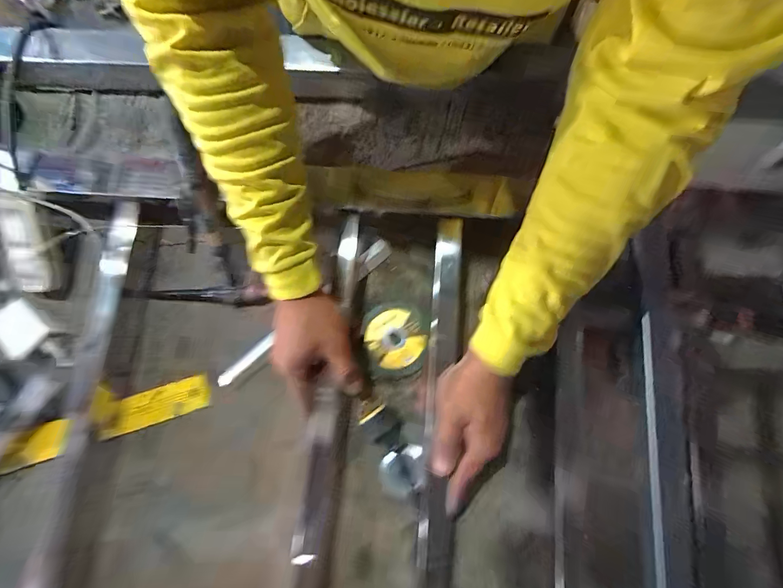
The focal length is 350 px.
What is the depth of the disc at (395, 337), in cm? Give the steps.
Edge pixels: (395, 302), (395, 380)
Actual size ≈ 9.3 cm
Apparent size = 380 - 302 = 78 px
Depth = focal length × actual size / apparent size = 350 × 9.3 / 78 = 41.7 cm
